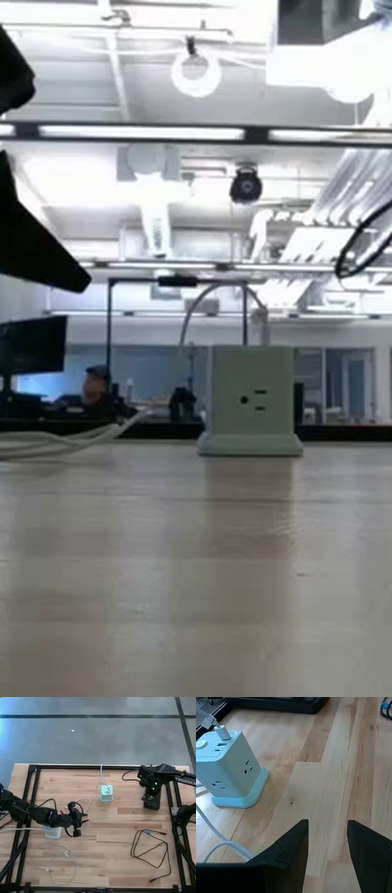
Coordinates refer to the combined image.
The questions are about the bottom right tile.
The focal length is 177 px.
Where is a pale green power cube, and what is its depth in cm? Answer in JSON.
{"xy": [224, 768], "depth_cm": 21.9}
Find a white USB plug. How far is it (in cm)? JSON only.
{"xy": [220, 731], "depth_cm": 22.3}
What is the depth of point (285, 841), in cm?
7.5
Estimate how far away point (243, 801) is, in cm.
26.1
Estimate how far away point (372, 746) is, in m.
0.30
